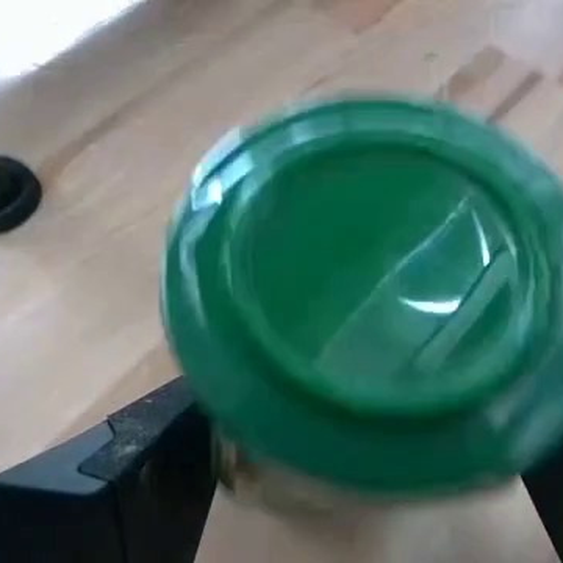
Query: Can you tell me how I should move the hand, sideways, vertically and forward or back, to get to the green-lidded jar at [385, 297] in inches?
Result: right 0.0 / up 1.2 / back 1.3
